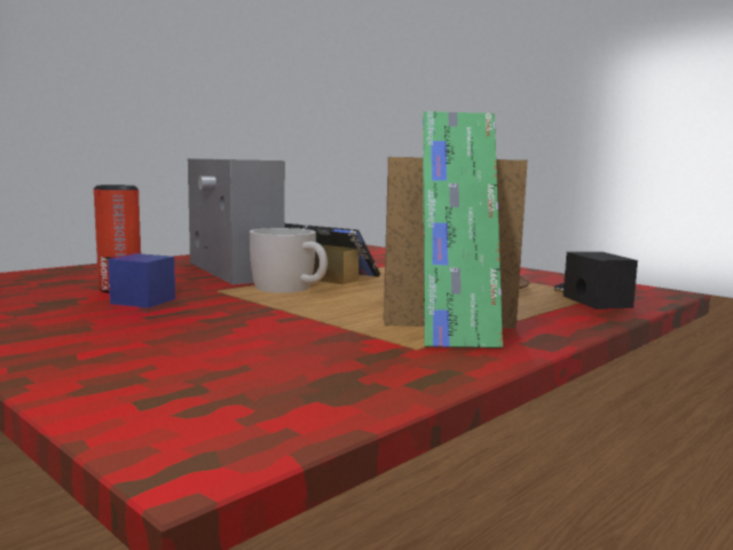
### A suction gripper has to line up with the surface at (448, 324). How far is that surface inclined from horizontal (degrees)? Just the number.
67

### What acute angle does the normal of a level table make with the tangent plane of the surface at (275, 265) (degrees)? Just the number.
5

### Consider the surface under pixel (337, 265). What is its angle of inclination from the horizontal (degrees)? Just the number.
90

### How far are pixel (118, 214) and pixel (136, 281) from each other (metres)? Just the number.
0.106

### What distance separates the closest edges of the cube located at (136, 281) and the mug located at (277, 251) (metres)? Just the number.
0.103

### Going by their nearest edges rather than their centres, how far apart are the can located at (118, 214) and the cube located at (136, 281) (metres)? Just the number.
0.018

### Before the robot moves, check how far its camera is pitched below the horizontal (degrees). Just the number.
10

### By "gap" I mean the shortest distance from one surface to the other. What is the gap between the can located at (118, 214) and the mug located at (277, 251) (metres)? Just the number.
0.137

